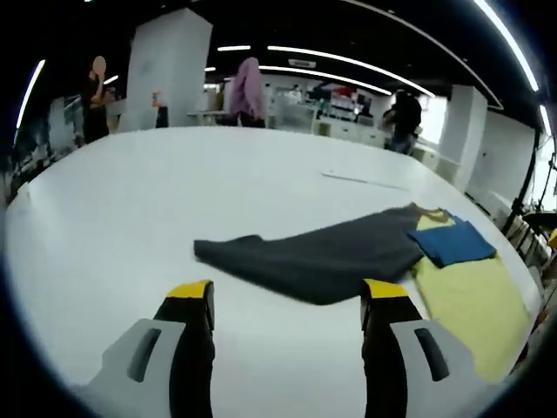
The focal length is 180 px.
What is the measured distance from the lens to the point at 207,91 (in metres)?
1.935

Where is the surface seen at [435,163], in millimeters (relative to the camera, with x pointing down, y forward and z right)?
(-706, 2317, 2528)

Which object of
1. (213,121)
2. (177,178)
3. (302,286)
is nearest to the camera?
(302,286)

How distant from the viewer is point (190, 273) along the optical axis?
0.568 feet

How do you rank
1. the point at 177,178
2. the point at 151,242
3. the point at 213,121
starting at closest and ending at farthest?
the point at 151,242 < the point at 177,178 < the point at 213,121

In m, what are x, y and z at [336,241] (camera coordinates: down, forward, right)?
(0.050, 0.243, 0.068)

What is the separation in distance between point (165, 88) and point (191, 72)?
2.028 ft

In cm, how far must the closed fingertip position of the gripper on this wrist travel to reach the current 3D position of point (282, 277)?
6.2

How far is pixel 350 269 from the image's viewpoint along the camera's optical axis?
196 mm

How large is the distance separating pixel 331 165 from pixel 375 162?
0.871 feet

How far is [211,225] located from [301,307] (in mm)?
164

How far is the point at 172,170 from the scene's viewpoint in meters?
0.396

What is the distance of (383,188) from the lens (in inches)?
17.58

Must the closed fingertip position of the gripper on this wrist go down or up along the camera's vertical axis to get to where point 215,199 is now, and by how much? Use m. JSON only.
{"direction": "up", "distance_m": 0.059}

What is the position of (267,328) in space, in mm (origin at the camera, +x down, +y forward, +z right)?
(110, 137, -17)

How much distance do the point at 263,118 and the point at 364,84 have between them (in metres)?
5.384

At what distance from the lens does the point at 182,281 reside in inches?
6.38

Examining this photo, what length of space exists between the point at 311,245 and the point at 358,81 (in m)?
6.704

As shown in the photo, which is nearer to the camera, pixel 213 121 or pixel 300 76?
pixel 213 121

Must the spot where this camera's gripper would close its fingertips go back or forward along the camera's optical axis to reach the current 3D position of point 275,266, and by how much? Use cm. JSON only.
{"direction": "forward", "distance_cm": 6.8}

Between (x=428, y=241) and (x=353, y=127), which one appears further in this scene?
(x=353, y=127)

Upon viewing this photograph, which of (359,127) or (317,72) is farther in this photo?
(317,72)

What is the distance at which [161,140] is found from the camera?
2.172ft

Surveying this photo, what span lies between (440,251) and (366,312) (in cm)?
27.7

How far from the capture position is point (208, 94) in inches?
76.69

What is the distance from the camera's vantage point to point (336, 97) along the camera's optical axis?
5221mm

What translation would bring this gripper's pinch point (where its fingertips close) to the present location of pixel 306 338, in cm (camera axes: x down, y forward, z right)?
(6.7, 0.8, 2.1)
